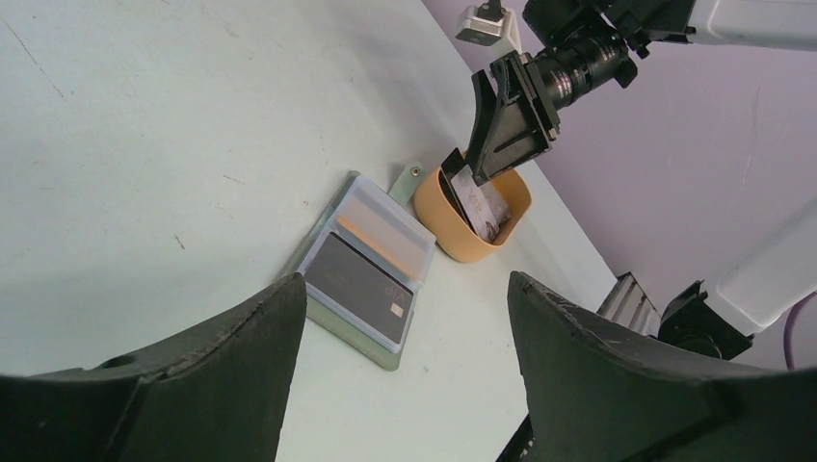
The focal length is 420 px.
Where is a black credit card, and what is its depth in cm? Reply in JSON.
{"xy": [344, 274], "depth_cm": 30.2}
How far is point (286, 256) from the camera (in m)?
0.292
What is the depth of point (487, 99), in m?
0.451
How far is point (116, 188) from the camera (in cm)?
23.9
